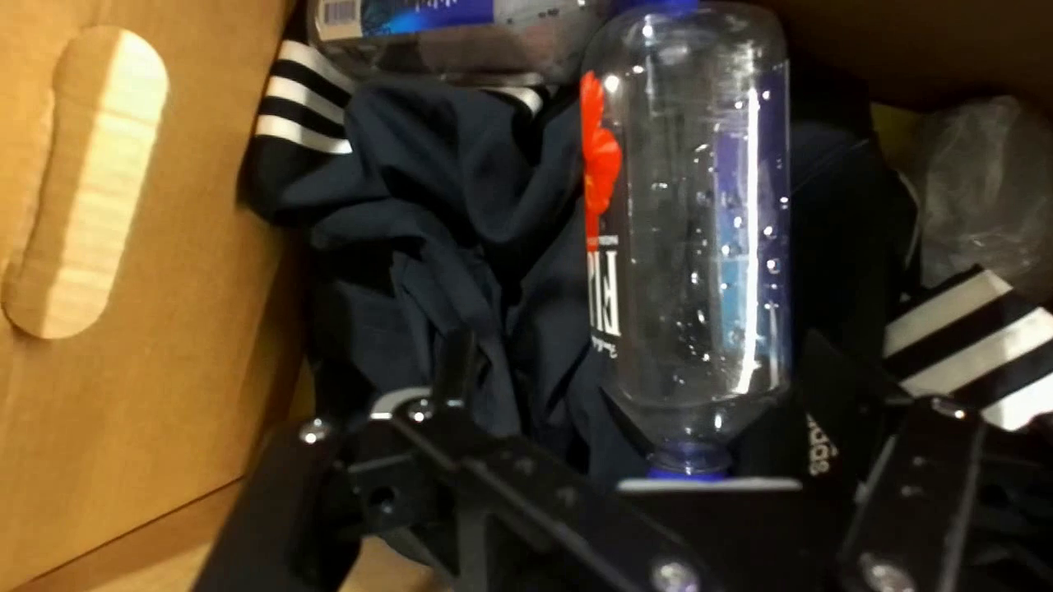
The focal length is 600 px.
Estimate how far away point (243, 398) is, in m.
0.345
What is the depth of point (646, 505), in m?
0.091
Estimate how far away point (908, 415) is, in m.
0.119
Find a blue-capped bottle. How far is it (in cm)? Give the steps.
Position in the image: (685, 116)
Edge pixels: (587, 240), (788, 238)
Apparent size = sqrt((788 - 587)^2 + (240 - 238)^2) = 201 px
Physical size ≈ 6.8 cm
Distance from the camera = focal length * physical size / apparent size = 600 * 6.8 / 201 = 20.3 cm
